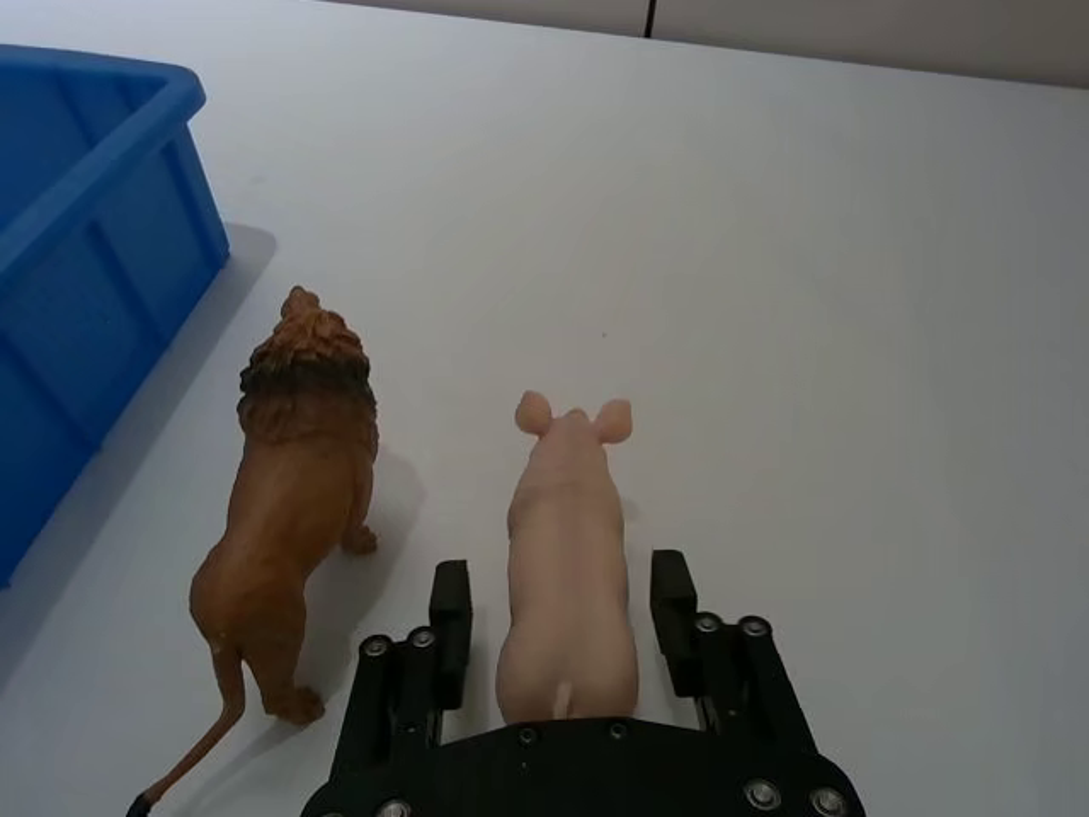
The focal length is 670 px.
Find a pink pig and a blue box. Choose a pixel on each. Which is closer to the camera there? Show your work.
Pink pig: at (572, 511), depth: about 16.0 cm
Blue box: at (121, 206), depth: about 20.5 cm
Compare the depths: 16.0 < 20.5
Answer: pink pig
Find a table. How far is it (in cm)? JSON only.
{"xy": [817, 305], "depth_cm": 27.4}
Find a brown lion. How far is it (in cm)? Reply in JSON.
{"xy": [298, 494], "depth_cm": 15.0}
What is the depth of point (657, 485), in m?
0.214
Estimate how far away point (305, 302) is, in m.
0.165
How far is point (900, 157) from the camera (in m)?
0.345
